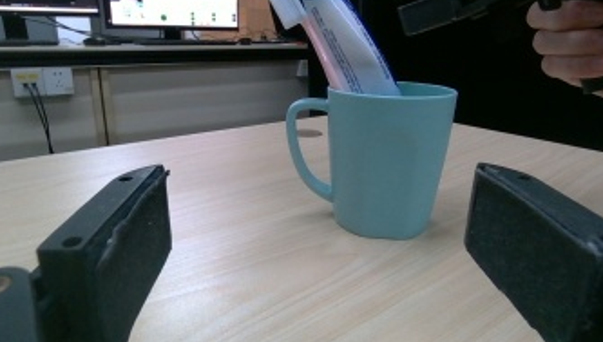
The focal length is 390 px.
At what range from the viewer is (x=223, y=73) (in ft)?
5.353

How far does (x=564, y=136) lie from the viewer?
106.2 cm

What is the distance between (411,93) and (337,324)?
0.189 metres

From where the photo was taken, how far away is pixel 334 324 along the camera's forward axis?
0.647 ft

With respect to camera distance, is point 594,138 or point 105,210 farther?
point 594,138

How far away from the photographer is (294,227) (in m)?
0.294

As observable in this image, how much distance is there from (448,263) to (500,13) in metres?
0.191

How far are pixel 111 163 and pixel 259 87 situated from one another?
140.3 cm

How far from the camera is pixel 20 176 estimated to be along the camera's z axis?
37.6 cm

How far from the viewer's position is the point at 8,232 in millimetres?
269

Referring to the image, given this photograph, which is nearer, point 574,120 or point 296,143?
point 296,143

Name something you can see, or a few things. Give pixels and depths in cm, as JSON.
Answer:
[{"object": "mug", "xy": [386, 161], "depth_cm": 25.7}]

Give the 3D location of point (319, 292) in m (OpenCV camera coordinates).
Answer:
(0.010, 0.067, 0.221)

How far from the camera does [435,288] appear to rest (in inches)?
8.98

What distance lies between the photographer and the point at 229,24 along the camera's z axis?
6.039ft

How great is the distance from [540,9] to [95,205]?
0.290 meters

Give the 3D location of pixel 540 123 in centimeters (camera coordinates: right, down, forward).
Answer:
(66.0, -13.1, 111.5)

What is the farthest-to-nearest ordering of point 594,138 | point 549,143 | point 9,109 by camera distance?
point 9,109 > point 594,138 > point 549,143
